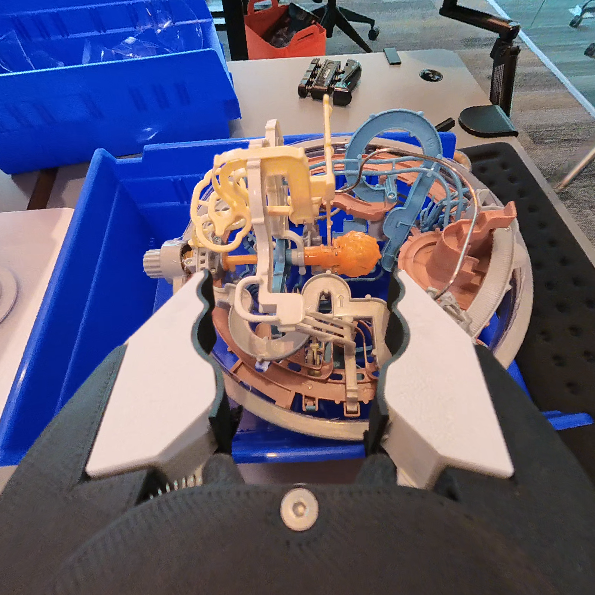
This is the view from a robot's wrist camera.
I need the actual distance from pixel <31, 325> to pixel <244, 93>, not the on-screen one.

Straight line: 39.7 centimeters.

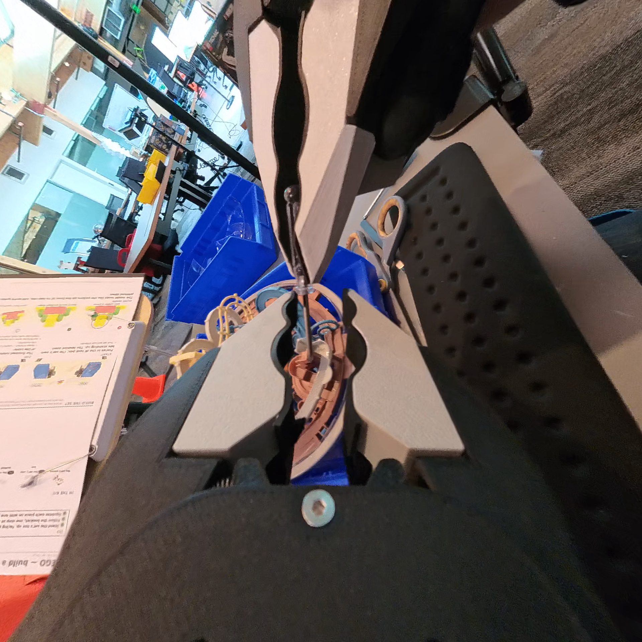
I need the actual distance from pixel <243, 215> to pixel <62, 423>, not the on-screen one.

Straight line: 50.2 centimeters.

